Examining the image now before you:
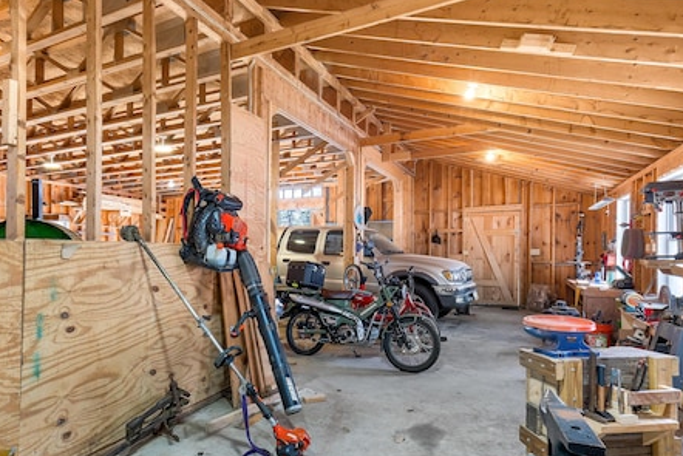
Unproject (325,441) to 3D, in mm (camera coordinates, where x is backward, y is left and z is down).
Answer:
(-2753, 118, 1421)

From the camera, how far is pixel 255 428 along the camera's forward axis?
2883mm

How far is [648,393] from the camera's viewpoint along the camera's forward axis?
7.40ft

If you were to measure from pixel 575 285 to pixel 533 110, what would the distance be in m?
3.17

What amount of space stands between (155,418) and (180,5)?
3.02 meters

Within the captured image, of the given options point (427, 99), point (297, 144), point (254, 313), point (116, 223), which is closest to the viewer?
point (254, 313)

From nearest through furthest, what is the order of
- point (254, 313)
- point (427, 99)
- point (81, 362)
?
point (81, 362) → point (254, 313) → point (427, 99)

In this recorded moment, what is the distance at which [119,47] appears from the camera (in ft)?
14.1

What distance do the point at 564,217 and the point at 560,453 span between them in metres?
9.43

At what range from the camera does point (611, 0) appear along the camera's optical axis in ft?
10.6

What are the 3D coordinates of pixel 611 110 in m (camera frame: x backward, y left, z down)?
(-4.74, -2.70, -1.16)

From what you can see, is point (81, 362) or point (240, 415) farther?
point (240, 415)

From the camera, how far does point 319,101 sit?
564cm

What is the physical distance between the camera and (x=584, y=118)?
5.16 meters

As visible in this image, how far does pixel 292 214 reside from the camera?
13.1m

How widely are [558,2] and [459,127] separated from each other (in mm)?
3153

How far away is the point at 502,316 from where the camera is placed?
27.7 feet

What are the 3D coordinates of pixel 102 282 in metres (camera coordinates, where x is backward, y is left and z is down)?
(-2.42, 1.42, 0.32)

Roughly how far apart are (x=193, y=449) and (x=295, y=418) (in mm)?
830

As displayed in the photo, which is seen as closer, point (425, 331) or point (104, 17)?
point (104, 17)

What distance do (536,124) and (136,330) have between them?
17.1 ft

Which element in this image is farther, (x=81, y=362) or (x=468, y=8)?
(x=468, y=8)

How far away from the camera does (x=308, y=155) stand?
7748 mm
